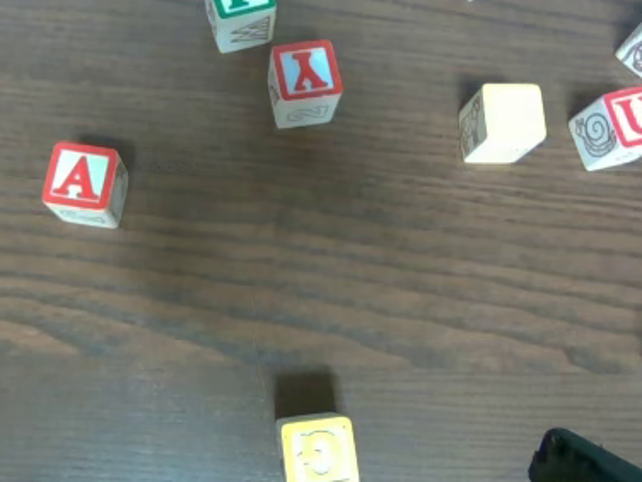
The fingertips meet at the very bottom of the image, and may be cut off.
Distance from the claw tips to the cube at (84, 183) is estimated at 0.186 m.
